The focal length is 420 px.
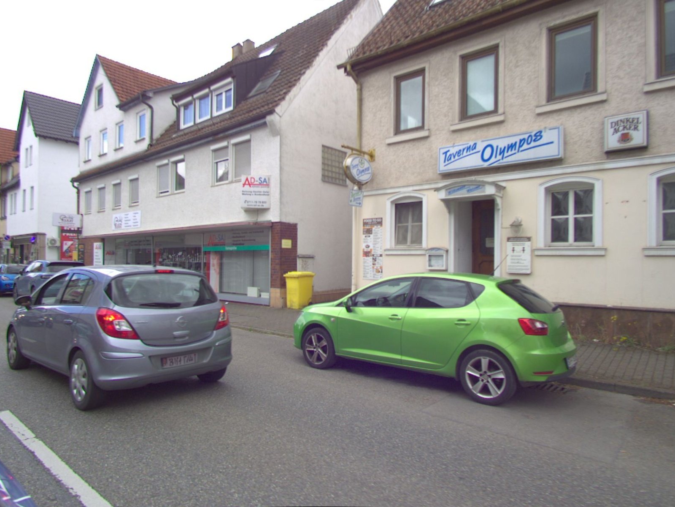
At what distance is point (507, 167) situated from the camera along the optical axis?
862cm

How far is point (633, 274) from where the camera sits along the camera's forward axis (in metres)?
7.29

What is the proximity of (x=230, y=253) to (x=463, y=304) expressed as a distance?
446 inches

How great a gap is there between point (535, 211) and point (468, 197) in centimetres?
142

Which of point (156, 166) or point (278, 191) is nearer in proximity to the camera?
point (278, 191)

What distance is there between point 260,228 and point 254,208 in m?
0.71

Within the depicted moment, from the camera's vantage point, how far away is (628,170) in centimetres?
737

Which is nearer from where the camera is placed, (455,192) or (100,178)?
(455,192)

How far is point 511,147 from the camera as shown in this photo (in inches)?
332

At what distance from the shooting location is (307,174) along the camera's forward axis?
13.7 m

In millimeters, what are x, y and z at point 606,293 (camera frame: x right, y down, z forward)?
(4676, 677, 7540)

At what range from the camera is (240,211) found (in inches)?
550

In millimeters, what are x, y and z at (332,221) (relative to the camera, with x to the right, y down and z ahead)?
(-180, -1085, 14664)

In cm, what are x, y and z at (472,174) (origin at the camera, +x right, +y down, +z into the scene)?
(283, -162, 899)

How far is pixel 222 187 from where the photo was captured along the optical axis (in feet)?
48.1

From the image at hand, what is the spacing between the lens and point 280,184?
12.7 meters

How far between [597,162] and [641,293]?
230 cm

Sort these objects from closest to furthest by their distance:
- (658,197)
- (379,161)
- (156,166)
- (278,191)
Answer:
(658,197) → (379,161) → (278,191) → (156,166)

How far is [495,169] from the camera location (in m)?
8.76

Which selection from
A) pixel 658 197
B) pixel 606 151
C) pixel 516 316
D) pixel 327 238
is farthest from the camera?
pixel 327 238

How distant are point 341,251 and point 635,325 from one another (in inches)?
366

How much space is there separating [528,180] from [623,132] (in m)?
1.64

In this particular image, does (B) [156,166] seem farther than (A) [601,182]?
Yes
